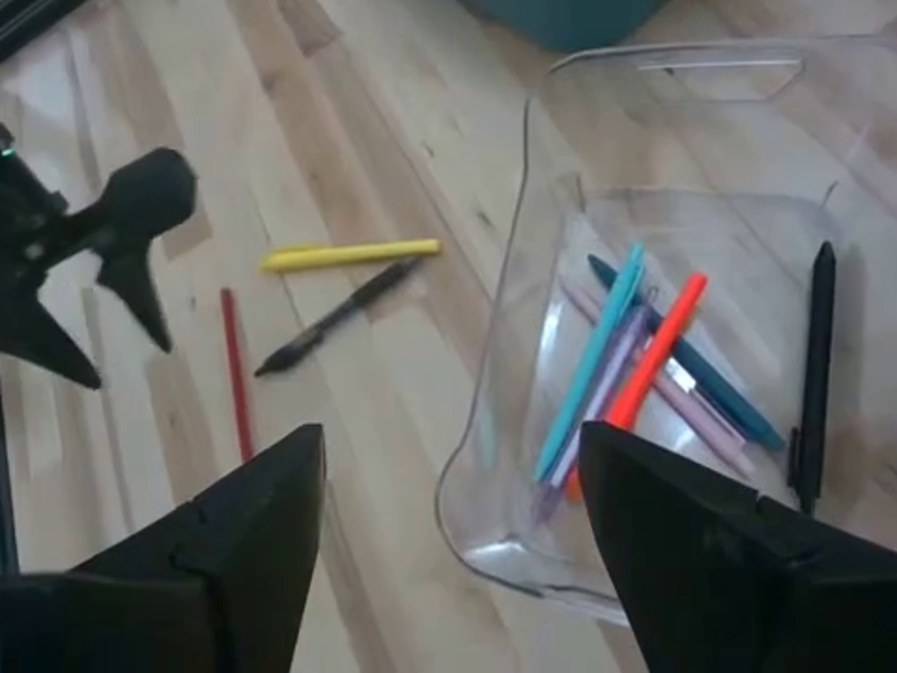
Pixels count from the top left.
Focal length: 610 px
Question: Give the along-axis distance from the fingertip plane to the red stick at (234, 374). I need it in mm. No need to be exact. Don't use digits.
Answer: three hundred four millimetres

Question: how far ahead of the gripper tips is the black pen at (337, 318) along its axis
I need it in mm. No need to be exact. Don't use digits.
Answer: three hundred four millimetres

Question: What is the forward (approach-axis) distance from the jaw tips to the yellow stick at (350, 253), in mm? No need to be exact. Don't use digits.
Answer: three hundred twenty-nine millimetres

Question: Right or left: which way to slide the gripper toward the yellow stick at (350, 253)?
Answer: left

